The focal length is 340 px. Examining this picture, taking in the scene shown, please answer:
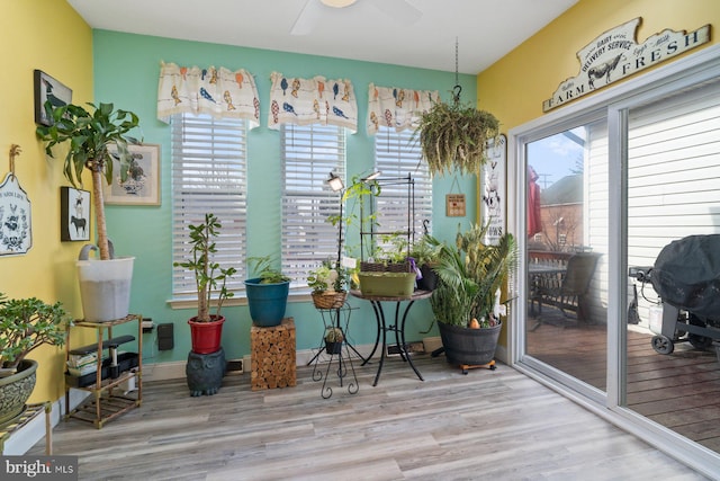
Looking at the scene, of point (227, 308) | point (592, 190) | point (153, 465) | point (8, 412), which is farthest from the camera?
point (227, 308)

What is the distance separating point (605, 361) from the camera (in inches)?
93.9

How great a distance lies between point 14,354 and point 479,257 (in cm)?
294

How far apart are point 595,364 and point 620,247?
0.91m

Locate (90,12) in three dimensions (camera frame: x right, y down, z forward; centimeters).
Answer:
(-192, -162, 244)

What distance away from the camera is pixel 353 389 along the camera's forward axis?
2.61 metres

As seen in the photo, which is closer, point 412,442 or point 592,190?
point 412,442

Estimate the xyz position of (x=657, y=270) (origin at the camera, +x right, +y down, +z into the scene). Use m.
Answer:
(1.80, 0.18, 2.06)

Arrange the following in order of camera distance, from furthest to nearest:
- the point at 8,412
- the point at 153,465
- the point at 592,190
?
the point at 592,190 > the point at 153,465 > the point at 8,412

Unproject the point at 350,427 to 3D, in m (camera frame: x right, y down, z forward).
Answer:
(-0.06, 1.16, 2.12)

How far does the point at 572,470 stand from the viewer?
5.71ft

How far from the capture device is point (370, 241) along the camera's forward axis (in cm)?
319

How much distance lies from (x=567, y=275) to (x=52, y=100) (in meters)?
3.78

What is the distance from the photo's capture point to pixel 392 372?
292 centimetres

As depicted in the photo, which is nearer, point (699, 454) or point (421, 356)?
point (699, 454)

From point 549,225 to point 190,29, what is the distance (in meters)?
3.26

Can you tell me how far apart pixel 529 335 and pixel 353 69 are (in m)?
2.89

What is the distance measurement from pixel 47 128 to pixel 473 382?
3.41 m

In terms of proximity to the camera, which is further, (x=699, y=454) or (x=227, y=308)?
(x=227, y=308)

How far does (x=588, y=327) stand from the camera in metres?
2.52

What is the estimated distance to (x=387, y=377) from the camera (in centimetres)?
281

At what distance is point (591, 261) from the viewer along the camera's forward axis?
248cm

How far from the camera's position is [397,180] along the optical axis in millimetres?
3264
